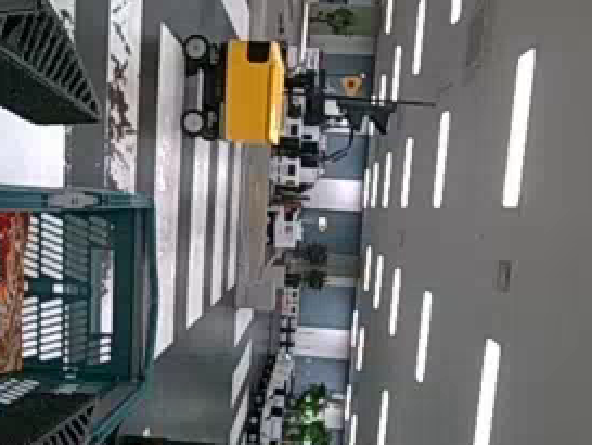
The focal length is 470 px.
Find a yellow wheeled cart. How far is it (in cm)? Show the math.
Location: (241, 66)
Opposite edges: (231, 140), (236, 41)
Span in pixels = sqrt((236 - 231)^2 + (140 - 41)^2) = 99 px
Actual span ≈ 71.2 cm
Distance from the camera = focal length * actual span / span in pixels = 470 * 71.2 / 99 = 338.0 cm
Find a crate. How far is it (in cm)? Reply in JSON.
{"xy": [87, 331], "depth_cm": 48.6}
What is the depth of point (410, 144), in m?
8.344
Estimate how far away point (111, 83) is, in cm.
234.2
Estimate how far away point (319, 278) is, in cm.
1379.9
